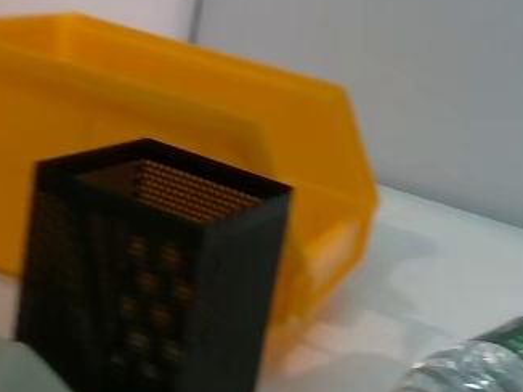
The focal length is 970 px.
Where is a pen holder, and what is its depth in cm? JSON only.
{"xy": [156, 246], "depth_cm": 32.8}
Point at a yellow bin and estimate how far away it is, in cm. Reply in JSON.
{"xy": [48, 85], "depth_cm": 46.6}
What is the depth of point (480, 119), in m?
0.821
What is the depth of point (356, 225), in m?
0.533
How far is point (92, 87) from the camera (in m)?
0.457
